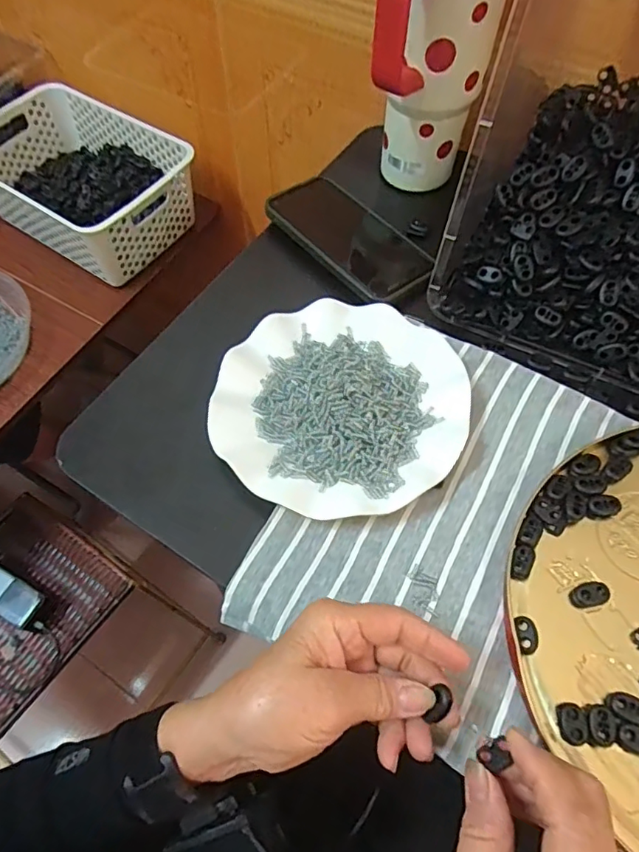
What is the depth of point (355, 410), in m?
0.384
